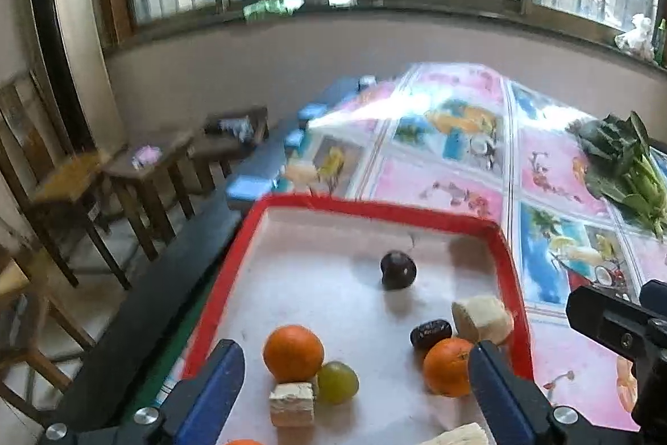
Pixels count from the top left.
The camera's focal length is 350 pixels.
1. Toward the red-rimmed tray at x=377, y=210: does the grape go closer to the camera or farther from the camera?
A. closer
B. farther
B
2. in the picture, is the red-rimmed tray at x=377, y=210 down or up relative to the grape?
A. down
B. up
B
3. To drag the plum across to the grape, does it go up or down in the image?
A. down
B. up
A
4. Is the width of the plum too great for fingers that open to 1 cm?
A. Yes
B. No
A
